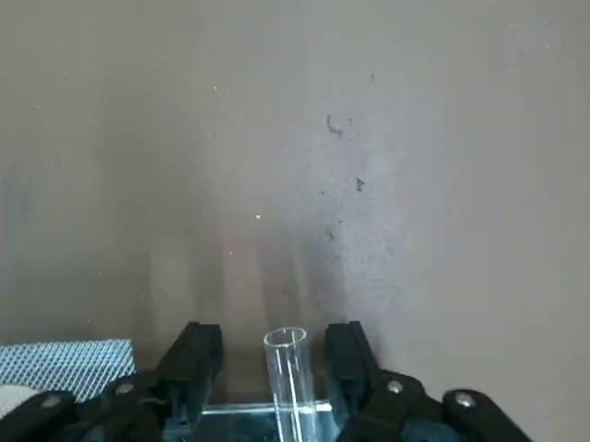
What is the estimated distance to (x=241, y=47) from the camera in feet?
0.654

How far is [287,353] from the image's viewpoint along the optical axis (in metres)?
0.184

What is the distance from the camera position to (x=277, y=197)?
0.630ft

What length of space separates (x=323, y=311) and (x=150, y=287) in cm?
9.2

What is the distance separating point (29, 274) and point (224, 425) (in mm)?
131

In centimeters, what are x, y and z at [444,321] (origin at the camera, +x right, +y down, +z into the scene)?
(7.7, 5.1, 18.6)

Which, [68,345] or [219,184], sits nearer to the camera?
[68,345]

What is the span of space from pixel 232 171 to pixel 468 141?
5.11 inches

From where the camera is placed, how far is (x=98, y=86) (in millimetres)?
198

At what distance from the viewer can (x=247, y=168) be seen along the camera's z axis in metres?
0.193

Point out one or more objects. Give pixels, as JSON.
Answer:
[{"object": "glass tube", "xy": [289, 372]}]

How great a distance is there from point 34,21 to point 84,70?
4.1 cm

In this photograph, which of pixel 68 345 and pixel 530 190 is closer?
pixel 68 345

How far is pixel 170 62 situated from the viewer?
0.652ft

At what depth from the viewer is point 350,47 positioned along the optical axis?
0.199 metres

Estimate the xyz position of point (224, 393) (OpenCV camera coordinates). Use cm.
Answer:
(-3.8, 8.7, 18.3)

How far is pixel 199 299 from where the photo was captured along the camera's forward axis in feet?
0.615
